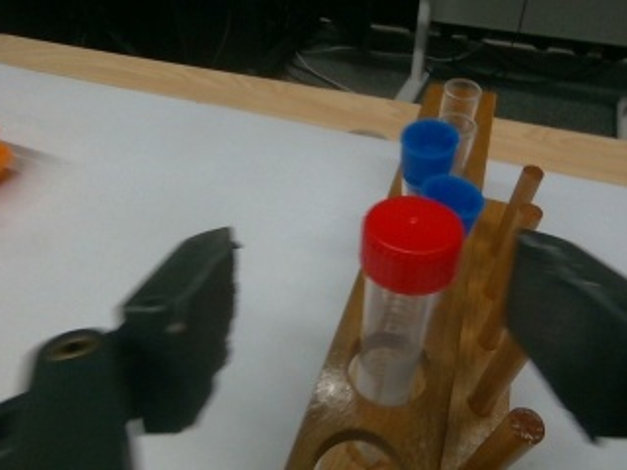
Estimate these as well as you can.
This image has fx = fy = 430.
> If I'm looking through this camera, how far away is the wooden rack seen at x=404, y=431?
0.105 m
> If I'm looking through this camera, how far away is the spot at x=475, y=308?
0.209 m
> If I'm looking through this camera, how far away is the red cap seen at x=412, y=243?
0.084 m
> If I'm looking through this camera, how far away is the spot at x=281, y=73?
1.764 m
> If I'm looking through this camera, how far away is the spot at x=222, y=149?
0.337 m
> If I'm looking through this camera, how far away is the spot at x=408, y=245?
0.083 m
